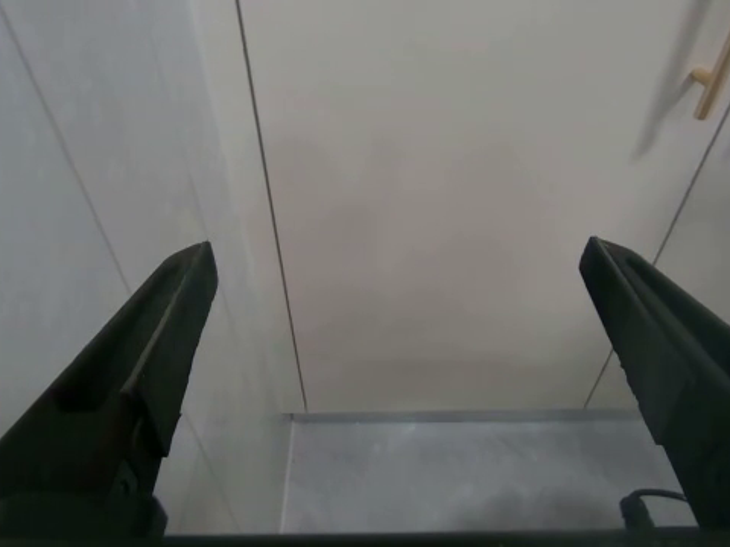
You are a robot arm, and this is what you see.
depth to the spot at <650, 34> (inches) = 16.3
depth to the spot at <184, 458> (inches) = 14.3
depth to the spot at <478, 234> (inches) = 21.8
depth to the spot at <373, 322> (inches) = 25.3
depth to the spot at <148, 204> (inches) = 12.2
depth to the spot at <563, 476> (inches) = 28.2
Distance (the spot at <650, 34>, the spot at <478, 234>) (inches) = 9.5
